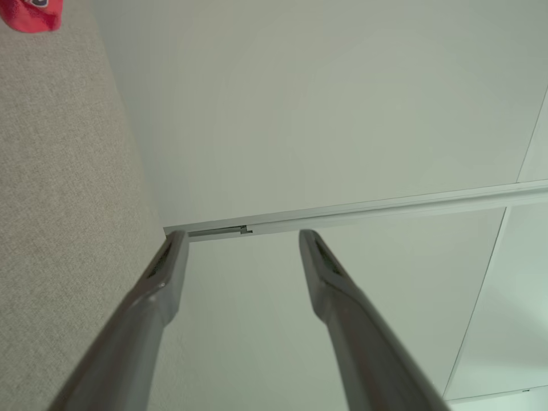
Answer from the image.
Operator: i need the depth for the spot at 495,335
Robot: It's 930 mm away.
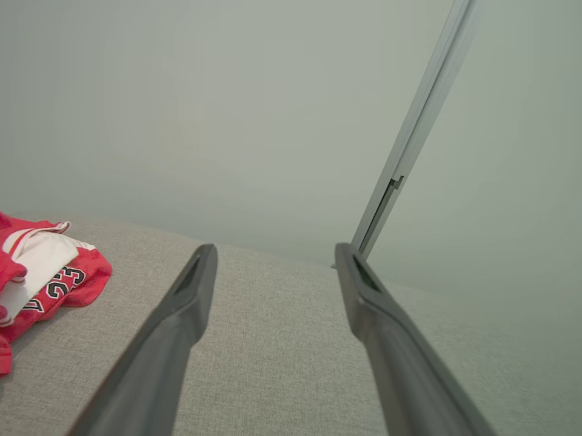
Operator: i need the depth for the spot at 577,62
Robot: It's 620 mm away.
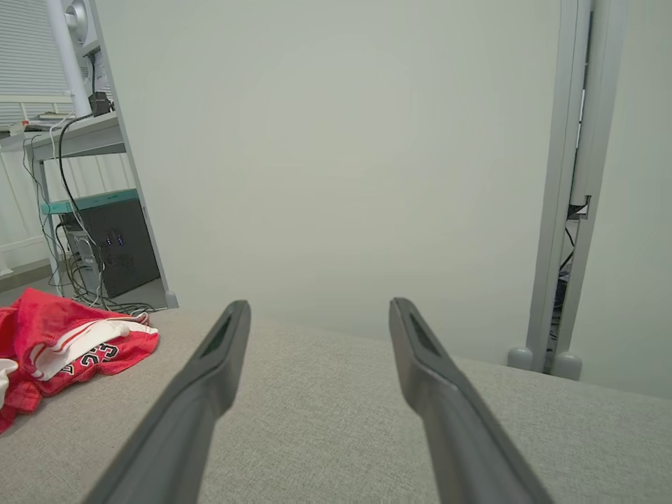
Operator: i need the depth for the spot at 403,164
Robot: It's 595 mm away.
